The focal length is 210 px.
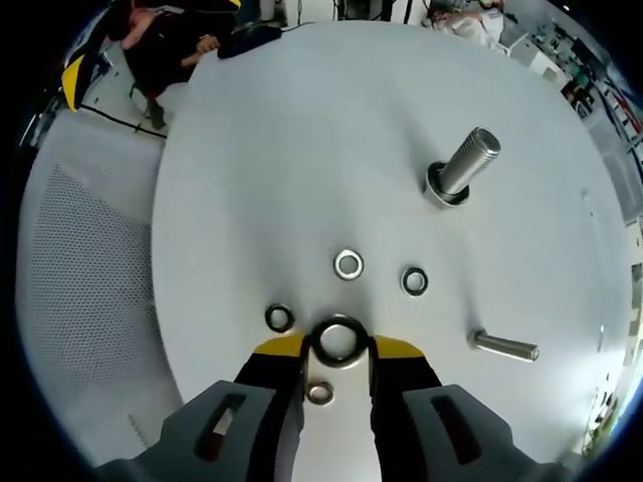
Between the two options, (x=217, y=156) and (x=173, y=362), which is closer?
(x=173, y=362)

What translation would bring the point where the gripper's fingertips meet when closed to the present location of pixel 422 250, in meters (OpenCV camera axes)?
(0.056, -0.058, 0.003)

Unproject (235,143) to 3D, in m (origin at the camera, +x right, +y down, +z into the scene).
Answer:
(-0.079, -0.087, 0.155)

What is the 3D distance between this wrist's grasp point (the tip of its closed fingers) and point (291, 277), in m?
0.050

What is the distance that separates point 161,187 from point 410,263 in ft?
0.725

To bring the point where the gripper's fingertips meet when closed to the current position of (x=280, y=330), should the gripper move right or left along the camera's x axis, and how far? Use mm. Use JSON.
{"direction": "left", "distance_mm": 33}

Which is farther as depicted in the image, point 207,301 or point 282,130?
point 282,130

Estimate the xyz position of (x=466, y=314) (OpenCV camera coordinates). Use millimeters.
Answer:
(94, 47, 118)

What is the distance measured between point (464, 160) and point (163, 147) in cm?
27.7

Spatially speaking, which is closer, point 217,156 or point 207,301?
point 207,301

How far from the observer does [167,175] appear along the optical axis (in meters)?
0.153

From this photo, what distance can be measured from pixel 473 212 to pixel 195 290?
0.212 m

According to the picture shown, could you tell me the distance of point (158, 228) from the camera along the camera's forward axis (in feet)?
0.462

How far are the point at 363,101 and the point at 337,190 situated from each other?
0.099 metres

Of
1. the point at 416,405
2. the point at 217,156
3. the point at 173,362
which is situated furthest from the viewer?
the point at 217,156

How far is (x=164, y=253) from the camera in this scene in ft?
0.445

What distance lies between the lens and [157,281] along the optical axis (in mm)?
131

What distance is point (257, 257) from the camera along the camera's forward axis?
0.132 meters

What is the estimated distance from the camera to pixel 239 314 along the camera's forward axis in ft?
0.406

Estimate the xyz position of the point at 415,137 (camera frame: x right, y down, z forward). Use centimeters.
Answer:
(7.2, -8.9, 15.0)

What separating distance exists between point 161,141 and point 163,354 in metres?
0.223

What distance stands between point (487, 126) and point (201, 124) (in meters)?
0.304

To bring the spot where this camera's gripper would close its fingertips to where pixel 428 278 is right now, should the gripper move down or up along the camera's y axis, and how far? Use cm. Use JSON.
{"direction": "up", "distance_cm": 4.1}

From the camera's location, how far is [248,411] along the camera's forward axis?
4.5cm

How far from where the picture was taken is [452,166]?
0.104 m

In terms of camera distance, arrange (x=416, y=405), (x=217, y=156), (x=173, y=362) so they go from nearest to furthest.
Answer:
(x=416, y=405)
(x=173, y=362)
(x=217, y=156)

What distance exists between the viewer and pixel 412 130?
0.152 metres
